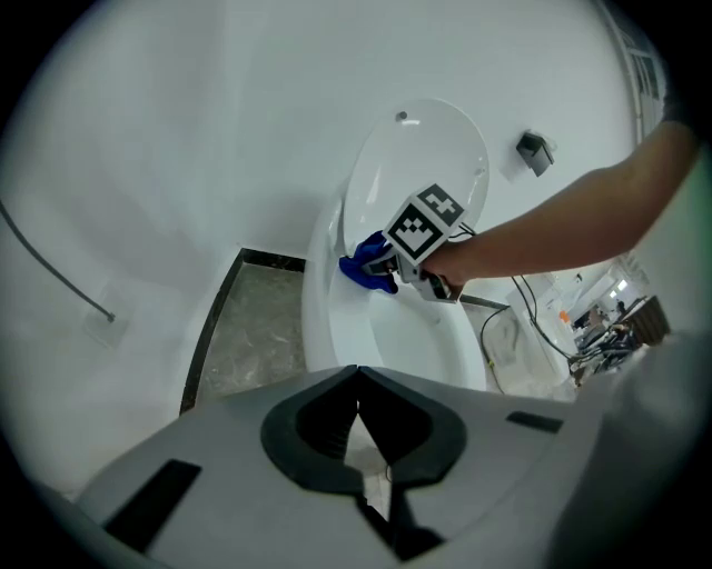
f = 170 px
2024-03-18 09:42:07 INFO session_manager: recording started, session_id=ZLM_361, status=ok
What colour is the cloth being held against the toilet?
The cloth is blue.
Judging from the image, how far is point (488, 167) from the spot seen at (250, 323) in centimeters?
90.7 centimeters
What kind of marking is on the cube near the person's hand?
Black-and-white square marker patterns
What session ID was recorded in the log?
The session ID in the log is ZLM_361.
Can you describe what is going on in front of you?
A person's arm reaches in from the right, holding a gripper device with a marker cube on it, and presses a blue cloth against a white toilet with its lid up. The walls around it are white, and there are cables and a cluttered area off to the right. The dark jaws of your own gripper are in the foreground.
